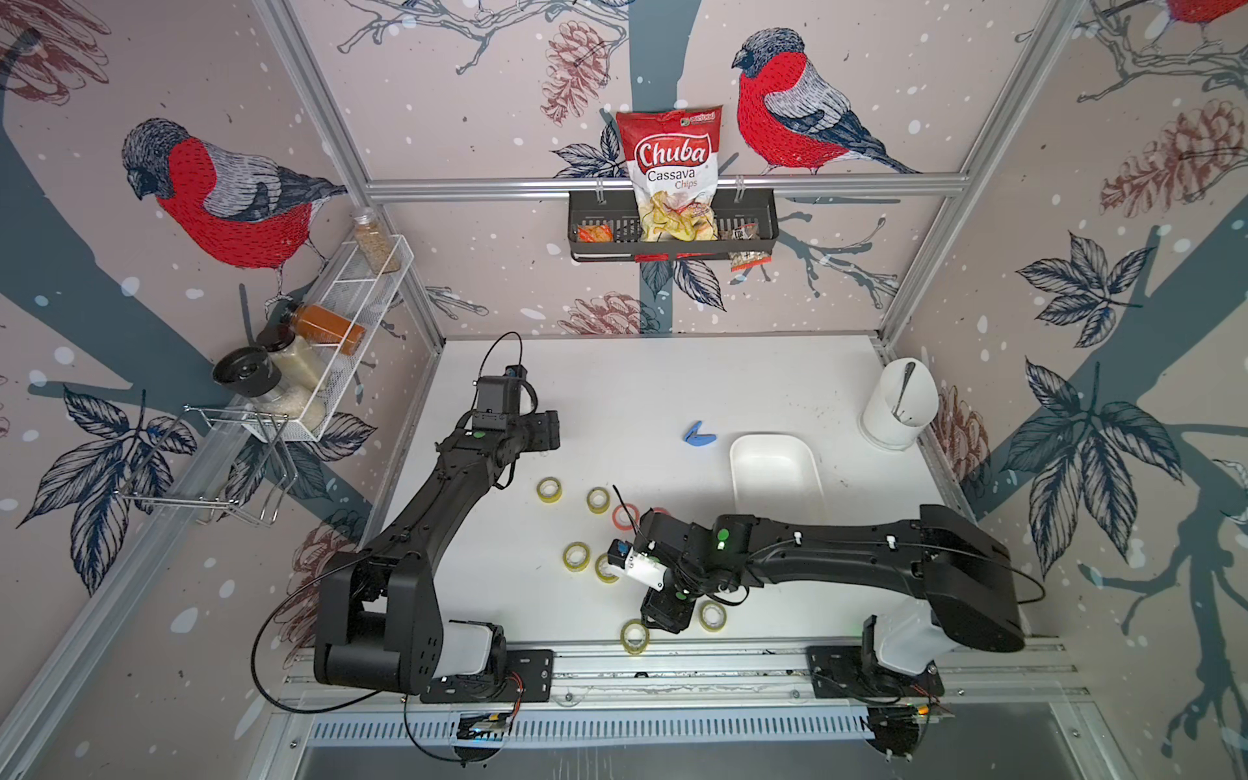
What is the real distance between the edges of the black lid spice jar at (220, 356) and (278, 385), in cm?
7.6
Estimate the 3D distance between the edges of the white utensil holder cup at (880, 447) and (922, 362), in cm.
19.3
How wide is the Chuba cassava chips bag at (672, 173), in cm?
16.3
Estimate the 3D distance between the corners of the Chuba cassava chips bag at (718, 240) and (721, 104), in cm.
22.5
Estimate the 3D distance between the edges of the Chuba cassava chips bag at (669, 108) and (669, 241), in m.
0.22
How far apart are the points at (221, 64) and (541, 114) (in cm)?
47.3
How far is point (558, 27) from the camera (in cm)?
77.2
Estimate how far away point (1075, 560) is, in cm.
74.6
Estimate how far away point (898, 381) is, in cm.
96.8
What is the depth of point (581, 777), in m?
0.67
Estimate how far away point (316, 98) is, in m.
0.80
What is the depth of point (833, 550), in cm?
49.6
